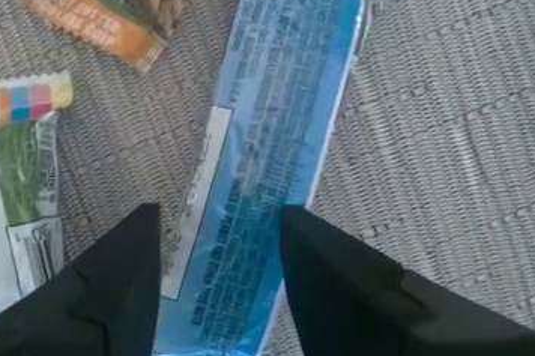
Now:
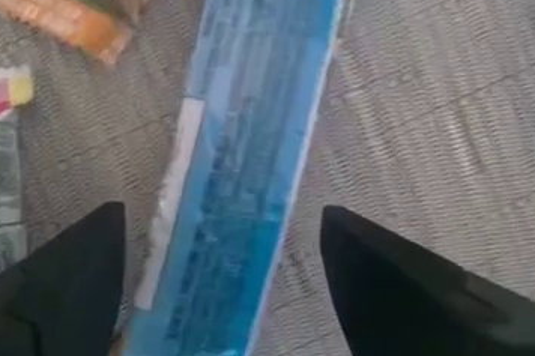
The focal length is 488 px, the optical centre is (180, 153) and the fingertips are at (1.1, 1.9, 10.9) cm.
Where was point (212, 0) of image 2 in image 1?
[241, 17]
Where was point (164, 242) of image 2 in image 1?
[191, 237]
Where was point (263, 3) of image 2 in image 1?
[288, 21]
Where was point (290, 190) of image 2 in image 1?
[308, 193]
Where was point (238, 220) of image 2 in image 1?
[258, 219]
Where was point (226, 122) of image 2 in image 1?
[250, 129]
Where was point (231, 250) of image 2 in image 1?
[251, 246]
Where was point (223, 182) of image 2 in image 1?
[245, 184]
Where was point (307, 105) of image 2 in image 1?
[325, 116]
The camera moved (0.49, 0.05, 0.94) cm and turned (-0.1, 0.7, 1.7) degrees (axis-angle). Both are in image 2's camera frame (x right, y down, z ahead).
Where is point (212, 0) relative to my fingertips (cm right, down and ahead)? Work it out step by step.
Match in image 1: (241, 17)
Lens distortion: small
Without the rotation = (241, 17) rotated by (0.1, -0.7, -1.7) degrees = (231, 15)
Parallax in x = 231 − 212 = 19 px
Pixels from centre = 231 − 180 = 51 px
Depth = (focal length × move right − pixels from centre × move ahead) ÷ parallax = (488 × 0.49 − 51 × 0.94) ÷ 19 = (239.12 − 47.94) ÷ 19 = 191.18 ÷ 19 = 10.1 cm
Right of the camera = (x − centre x) × depth ÷ focal length = (212 − 180) × 10.1 ÷ 488 = 0.7 cm
Down from the camera = (y − centre y) × depth ÷ focal length = (0 − 153) × 10.1 ÷ 488 = -3.2 cm
From the fingertips = (right, down, depth) − fingertips = (0.7, -3.2, 10.1) − (1.1, 1.9, 10.9) = (-0.4, -5.1, -0.8) cm
Would the fingertips close on that exact spot? no
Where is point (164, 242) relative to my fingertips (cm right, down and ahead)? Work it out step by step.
Match in image 1: (191, 237)
Lens distortion: small
Without the rotation = (191, 237) rotated by (0.1, -0.7, -1.7) degrees = (188, 236)
Parallax in x = 188 − 164 = 24 px
Pixels from centre = 188 − 180 = 8 px
Depth = (focal length × move right − pixels from centre × move ahead) ÷ parallax = (488 × 0.49 − 8 × 0.94) ÷ 24 = (239.12 − 7.52) ÷ 24 = 231.6 ÷ 24 = 9.7 cm
Right of the camera = (x − centre x) × depth ÷ focal length = (164 − 180) × 9.7 ÷ 488 = -0.3 cm
Down from the camera = (y − centre y) × depth ÷ focal length = (242 − 153) × 9.7 ÷ 488 = 1.8 cm
From the fingertips = (right, down, depth) − fingertips = (-0.3, 1.8, 9.7) − (1.1, 1.9, 10.9) = (-1.4, -0.1, -1.2) cm
Would the fingertips close on that exact spot? yes
